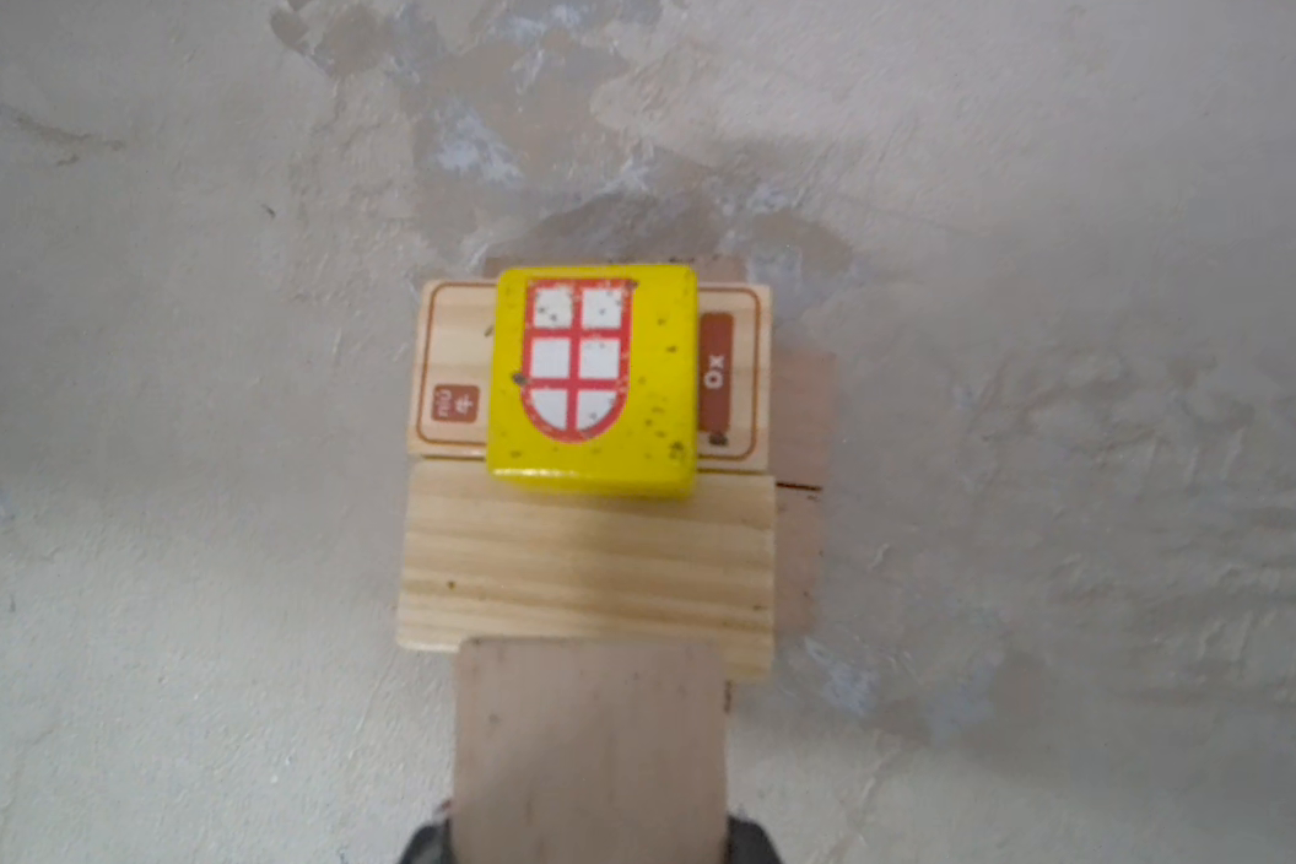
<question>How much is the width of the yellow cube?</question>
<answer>About 0.03 metres</answer>
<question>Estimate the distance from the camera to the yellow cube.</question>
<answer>About 0.12 metres</answer>
